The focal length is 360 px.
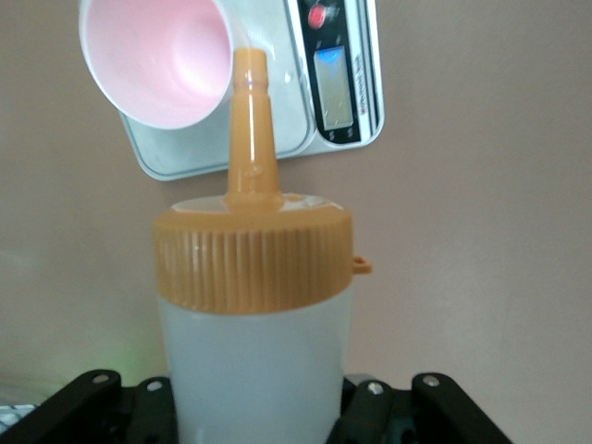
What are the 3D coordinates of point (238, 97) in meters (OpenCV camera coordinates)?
(-0.030, -0.062, 0.176)

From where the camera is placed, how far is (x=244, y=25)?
0.790 ft

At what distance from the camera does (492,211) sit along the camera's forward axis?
1.010ft

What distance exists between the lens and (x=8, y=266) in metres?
0.397

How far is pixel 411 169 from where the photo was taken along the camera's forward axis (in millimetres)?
302

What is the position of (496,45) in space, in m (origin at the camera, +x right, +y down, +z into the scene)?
(0.144, -0.130, 0.258)

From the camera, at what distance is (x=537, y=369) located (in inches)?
14.50

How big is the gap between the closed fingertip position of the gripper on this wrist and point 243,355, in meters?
0.094

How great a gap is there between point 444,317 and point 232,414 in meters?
0.325

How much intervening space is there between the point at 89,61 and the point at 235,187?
105 mm

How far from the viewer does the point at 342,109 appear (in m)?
0.270

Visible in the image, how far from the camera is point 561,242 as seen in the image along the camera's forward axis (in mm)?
312

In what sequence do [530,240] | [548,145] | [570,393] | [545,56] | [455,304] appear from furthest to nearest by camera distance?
[570,393]
[455,304]
[530,240]
[548,145]
[545,56]

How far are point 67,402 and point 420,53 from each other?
0.289 m

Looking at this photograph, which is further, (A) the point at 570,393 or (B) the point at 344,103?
(A) the point at 570,393

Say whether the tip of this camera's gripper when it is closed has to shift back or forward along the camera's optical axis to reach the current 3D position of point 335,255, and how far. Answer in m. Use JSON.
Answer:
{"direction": "forward", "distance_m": 0.075}

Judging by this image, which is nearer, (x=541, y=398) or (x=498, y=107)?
(x=498, y=107)

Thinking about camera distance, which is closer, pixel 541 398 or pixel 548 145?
pixel 548 145

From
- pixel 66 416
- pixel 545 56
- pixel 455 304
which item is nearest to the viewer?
pixel 66 416

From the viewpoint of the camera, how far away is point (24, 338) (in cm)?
44.1

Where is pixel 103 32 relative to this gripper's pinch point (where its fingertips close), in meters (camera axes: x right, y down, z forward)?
(-0.085, -0.153, 0.010)

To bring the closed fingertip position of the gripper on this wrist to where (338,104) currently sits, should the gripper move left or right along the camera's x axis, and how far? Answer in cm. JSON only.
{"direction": "right", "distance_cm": 4.1}

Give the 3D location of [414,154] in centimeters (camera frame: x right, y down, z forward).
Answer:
(9.7, -5.8, 29.6)

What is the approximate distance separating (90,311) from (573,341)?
51.6 centimetres

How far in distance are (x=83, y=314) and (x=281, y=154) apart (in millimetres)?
317

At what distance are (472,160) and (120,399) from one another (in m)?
0.290

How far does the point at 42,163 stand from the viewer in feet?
1.114
